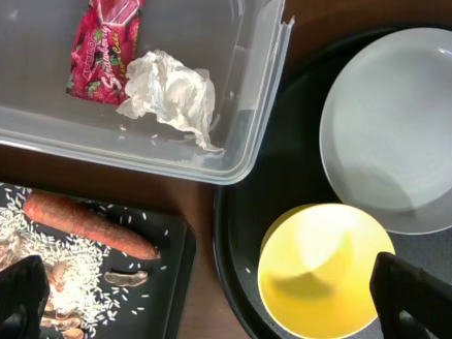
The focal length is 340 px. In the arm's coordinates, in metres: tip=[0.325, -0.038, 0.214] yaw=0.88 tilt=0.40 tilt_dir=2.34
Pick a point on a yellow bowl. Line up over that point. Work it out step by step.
Yellow bowl: at (325, 240)
Where the gripper would land: (199, 175)
Error right in the image ≈ 0.122 m
Error up in the image ≈ -0.063 m
Image right, in the arm's axes = (cos(yaw), sin(yaw)) = (cos(0.88), sin(0.88)) = (0.637, 0.771)
Image up, in the arm's axes = (-sin(yaw), cos(yaw)) = (-0.771, 0.637)
Move = error right · image right + error up · image up = 0.122 · (0.637, 0.771) + (-0.063) · (-0.771, 0.637) = (0.126, 0.054) m
New position = tip + move = (0.325, -0.038) + (0.126, 0.054) = (0.451, 0.016) m
Distance to move = √(0.126² + 0.054²) = 0.137 m
Lined up already (within 0.02 m)? 0.137 ≥ 0.02, so no
